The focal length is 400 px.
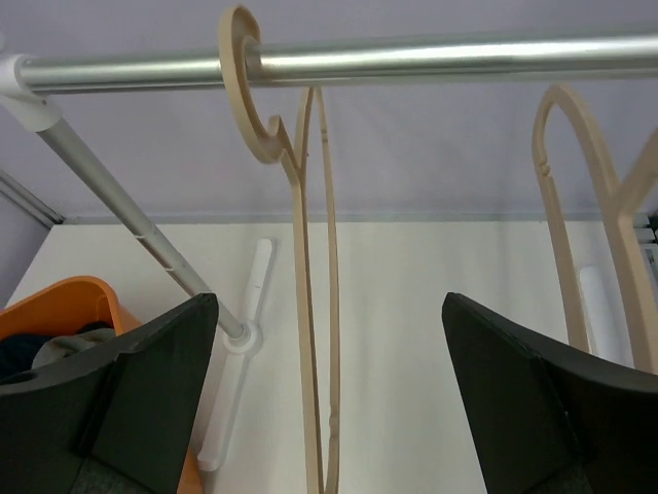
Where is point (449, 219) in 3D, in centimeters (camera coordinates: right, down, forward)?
(20.5, -5.5, 70.6)

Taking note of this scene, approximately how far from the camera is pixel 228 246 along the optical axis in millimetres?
760

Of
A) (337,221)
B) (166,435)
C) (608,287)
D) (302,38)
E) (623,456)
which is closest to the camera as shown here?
(623,456)

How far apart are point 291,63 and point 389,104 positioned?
0.395 meters

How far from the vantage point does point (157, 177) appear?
2.400ft

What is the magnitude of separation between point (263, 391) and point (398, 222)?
0.361 m

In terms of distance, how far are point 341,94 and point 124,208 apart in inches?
12.62

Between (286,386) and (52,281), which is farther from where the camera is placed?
(52,281)

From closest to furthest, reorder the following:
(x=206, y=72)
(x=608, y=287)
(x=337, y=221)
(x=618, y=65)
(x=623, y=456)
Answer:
1. (x=623, y=456)
2. (x=618, y=65)
3. (x=206, y=72)
4. (x=608, y=287)
5. (x=337, y=221)

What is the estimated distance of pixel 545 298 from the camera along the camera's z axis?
0.599 m

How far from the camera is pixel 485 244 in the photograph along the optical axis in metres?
0.665

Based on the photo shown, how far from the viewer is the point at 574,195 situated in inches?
25.33

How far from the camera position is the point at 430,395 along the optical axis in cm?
55.2

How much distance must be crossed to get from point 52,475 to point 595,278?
682 mm

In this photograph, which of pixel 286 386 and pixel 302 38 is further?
pixel 286 386

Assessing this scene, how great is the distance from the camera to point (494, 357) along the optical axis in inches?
4.12

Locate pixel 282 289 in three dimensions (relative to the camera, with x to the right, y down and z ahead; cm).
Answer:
(-8.7, 6.5, 68.6)

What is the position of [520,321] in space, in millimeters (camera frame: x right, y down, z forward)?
(274, 103, 586)

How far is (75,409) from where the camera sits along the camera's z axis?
0.222ft

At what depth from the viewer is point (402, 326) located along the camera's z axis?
0.613 metres

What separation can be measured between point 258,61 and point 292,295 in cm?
52.0

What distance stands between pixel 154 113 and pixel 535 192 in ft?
2.001

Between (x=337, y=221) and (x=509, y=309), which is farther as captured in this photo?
(x=337, y=221)
